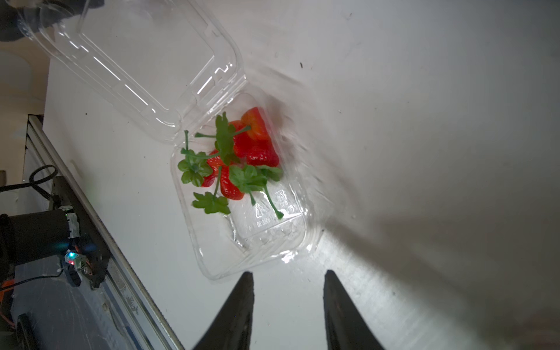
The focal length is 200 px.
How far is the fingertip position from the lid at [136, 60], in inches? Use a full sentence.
The lid at [136, 60] is located 10.5 inches from the end effector's fingertips.
